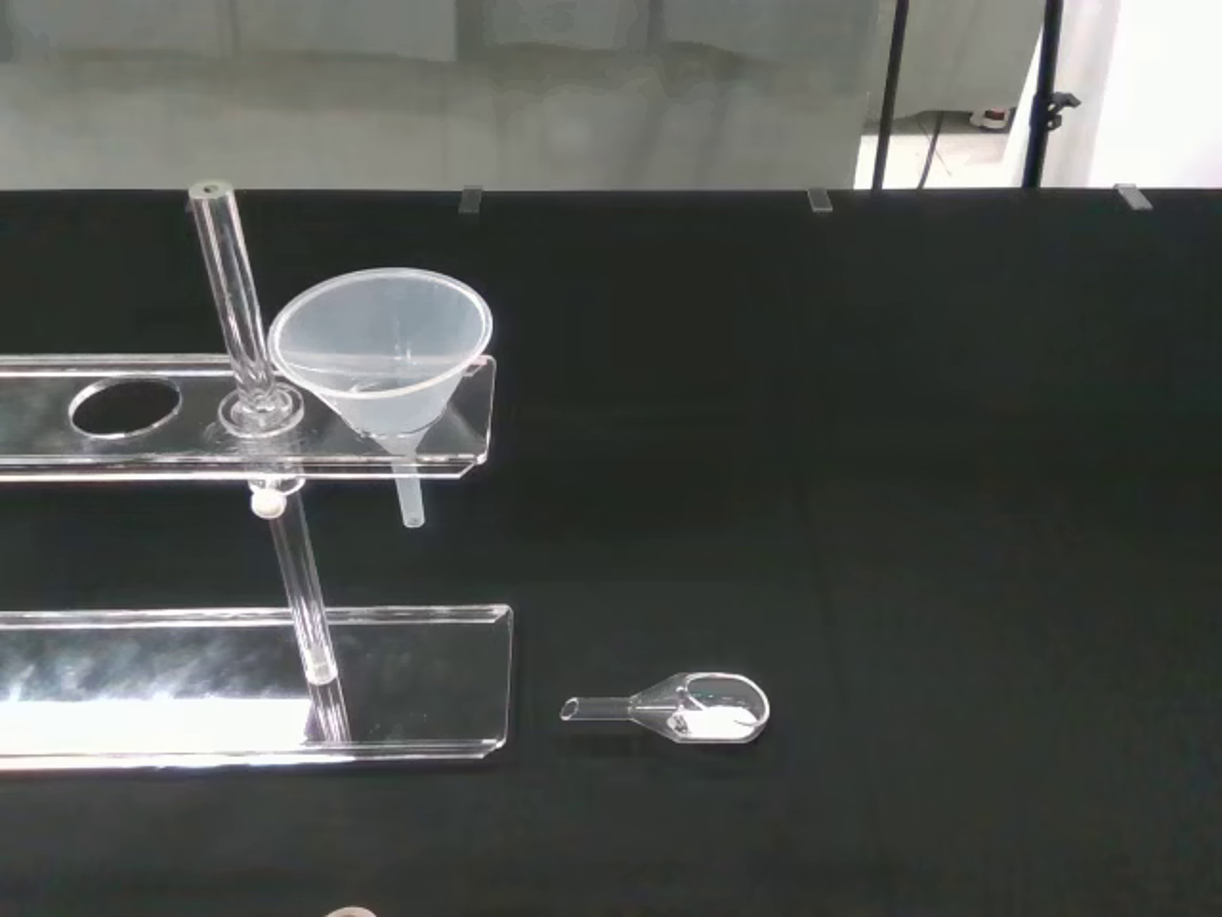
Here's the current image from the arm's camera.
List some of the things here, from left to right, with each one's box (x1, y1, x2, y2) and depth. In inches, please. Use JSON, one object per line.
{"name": "clear acrylic funnel stand", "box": [0, 181, 512, 770], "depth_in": 24.5}
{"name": "translucent plastic funnel", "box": [269, 269, 493, 437], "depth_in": 19.8}

